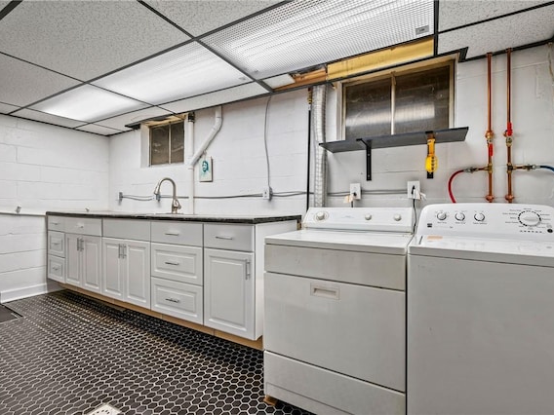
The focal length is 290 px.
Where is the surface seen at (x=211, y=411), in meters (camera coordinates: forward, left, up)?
(1.42, 0.32, -0.99)

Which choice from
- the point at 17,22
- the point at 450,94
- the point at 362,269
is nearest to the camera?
the point at 362,269

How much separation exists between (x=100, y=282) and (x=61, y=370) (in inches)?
42.3

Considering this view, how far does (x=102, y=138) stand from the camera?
3.86 m

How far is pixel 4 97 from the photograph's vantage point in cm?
260

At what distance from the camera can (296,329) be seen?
4.61ft

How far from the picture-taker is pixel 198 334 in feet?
7.31

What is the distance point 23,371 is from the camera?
1.77 m

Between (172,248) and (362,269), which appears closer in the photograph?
(362,269)

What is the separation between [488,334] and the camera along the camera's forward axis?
1.02 metres

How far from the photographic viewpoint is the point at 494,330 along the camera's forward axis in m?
1.01

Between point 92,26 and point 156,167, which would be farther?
point 156,167

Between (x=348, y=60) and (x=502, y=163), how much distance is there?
3.98 feet

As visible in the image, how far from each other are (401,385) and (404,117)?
166 cm

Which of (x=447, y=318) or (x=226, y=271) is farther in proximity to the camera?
(x=226, y=271)

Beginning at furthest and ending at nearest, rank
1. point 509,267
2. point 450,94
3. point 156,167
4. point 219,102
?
point 156,167 > point 219,102 > point 450,94 > point 509,267

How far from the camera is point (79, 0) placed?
4.55 ft

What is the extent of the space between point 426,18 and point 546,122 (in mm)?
915

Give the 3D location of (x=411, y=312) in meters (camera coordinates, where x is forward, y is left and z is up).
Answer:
(1.15, -0.54, -0.42)

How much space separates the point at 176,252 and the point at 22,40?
1.55 m

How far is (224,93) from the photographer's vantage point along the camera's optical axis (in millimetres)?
2432

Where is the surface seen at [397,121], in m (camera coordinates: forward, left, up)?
(2.06, -0.86, 0.62)

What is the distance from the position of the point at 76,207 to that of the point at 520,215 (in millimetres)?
4241
